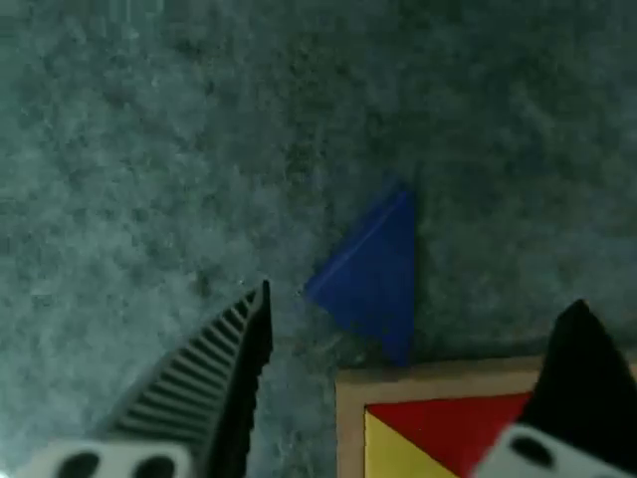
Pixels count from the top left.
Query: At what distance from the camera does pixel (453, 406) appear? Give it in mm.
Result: About 165 mm
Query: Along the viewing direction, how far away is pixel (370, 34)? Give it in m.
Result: About 0.133 m
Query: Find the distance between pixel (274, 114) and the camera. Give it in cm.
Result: About 13.9 cm
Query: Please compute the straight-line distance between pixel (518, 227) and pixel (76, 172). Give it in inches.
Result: About 5.7 in
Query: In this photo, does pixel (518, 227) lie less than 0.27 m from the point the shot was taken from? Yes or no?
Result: Yes
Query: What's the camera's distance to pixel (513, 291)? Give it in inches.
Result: About 6.3 in
